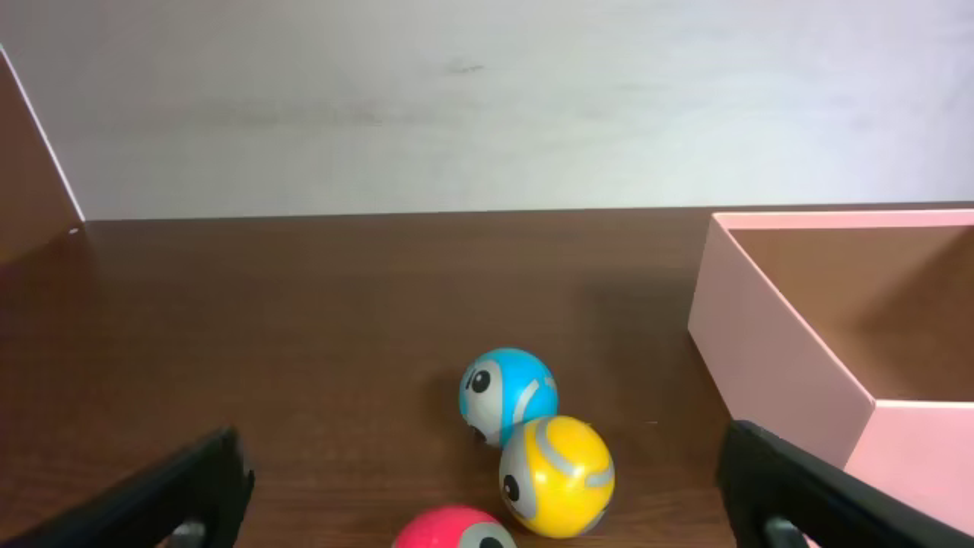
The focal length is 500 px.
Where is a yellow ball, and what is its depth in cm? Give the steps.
Pixel: (556, 461)
Edge pixels: (499, 477), (614, 477)
Size in pixels = 614 - 499 = 115 px
Physical size ≈ 5.5 cm
Depth = focal length × physical size / size in pixels = 500 × 5.5 / 115 = 23.9 cm
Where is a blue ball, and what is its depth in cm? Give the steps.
Pixel: (509, 390)
Edge pixels: (465, 417), (547, 367)
Size in pixels = √((547 - 465)² + (417 - 367)²) = 96 px
Physical size ≈ 5.6 cm
Depth = focal length × physical size / size in pixels = 500 × 5.6 / 96 = 29.2 cm
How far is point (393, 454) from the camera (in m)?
0.305
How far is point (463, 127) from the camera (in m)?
0.578
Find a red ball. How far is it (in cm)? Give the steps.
Pixel: (451, 525)
Edge pixels: (405, 526), (502, 526)
Size in pixels = 502 - 405 = 97 px
Physical size ≈ 4.1 cm
Depth = focal length × physical size / size in pixels = 500 × 4.1 / 97 = 21.1 cm
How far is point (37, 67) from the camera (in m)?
0.557
